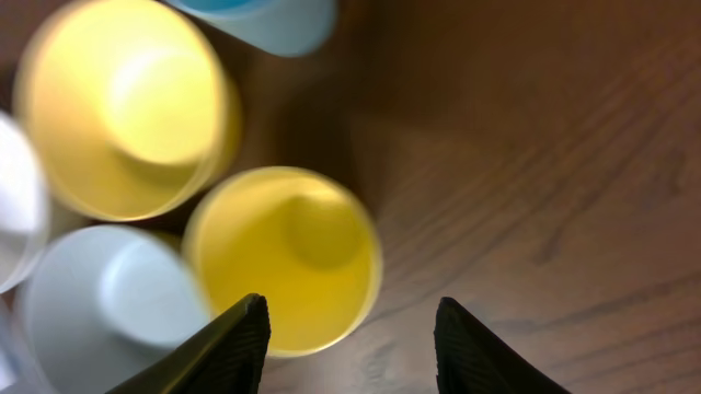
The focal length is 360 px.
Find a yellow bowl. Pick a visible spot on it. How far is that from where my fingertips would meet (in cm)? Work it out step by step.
Where the fingertips would meet: at (346, 325), depth ≈ 9.5 cm
Yellow bowl: at (127, 107), depth ≈ 23.7 cm
Forward = object depth - fingertip depth = 23.7 - 9.5 = 14.2 cm
Right of the fingertips ≈ -14.8 cm
Down from the fingertips ≈ -9.4 cm
Total distance = √(forward² + right² + down²) = √(14.2² + (-14.8)² + (-9.4)²) = 22.6 cm
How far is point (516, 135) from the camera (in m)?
0.20
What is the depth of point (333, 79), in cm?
21.5
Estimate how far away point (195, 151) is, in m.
0.23
